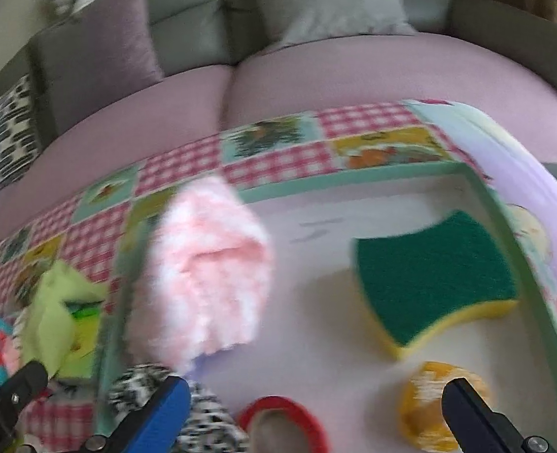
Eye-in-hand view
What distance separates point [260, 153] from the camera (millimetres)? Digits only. 345
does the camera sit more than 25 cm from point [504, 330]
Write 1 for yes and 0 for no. 0
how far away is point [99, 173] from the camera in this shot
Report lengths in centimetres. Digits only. 46.2
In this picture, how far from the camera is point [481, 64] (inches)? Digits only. 19.1
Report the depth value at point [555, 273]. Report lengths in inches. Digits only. 6.2
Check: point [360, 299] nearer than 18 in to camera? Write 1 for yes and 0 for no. 1
